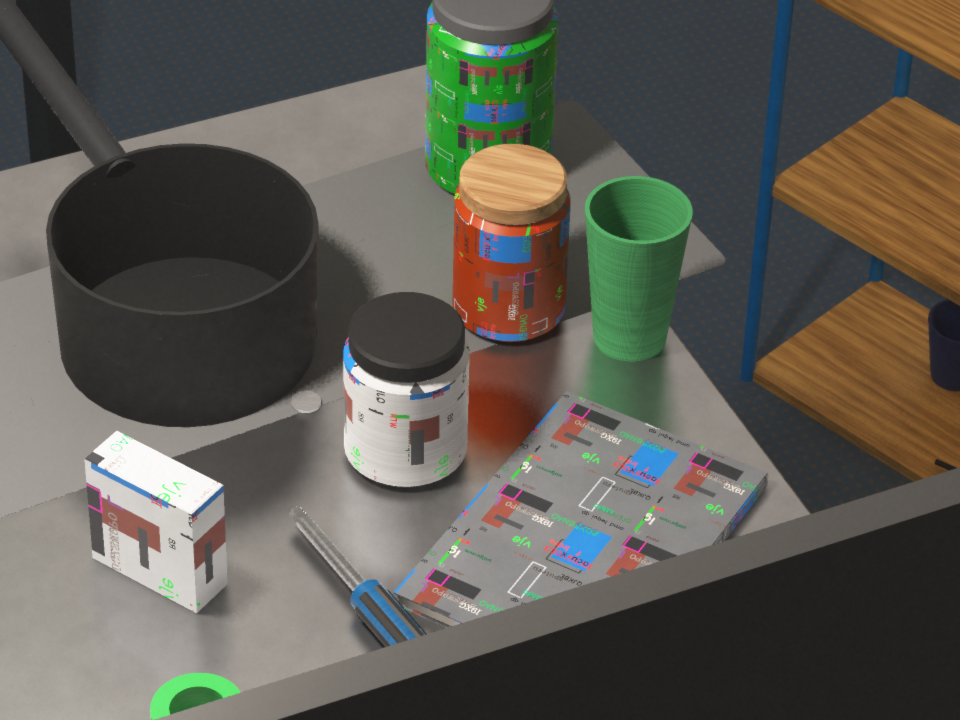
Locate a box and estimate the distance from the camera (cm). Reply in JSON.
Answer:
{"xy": [157, 521], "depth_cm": 185.5}

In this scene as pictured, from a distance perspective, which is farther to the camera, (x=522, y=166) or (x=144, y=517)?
(x=522, y=166)

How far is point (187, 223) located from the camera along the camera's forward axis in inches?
82.89

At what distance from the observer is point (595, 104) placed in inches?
150.64

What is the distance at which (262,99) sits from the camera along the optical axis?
3819 mm

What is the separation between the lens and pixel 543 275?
80.15 inches

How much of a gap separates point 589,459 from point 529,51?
29.2 centimetres

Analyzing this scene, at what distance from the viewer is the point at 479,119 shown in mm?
2127

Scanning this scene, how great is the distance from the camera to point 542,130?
2155 millimetres

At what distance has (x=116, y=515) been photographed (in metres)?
1.876

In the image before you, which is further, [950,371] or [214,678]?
[950,371]

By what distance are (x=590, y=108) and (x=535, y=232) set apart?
182.7 centimetres

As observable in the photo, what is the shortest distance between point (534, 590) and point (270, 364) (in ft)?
0.775

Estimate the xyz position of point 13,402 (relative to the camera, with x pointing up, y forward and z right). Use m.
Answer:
(-0.027, 2.019, -0.294)

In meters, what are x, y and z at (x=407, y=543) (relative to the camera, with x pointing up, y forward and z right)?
(-0.111, 1.933, -0.044)

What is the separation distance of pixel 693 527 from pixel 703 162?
6.061ft

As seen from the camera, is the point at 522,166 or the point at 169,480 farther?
the point at 522,166

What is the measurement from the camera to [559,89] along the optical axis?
384.7 cm

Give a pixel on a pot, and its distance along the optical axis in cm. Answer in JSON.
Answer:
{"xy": [174, 260], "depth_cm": 212.1}
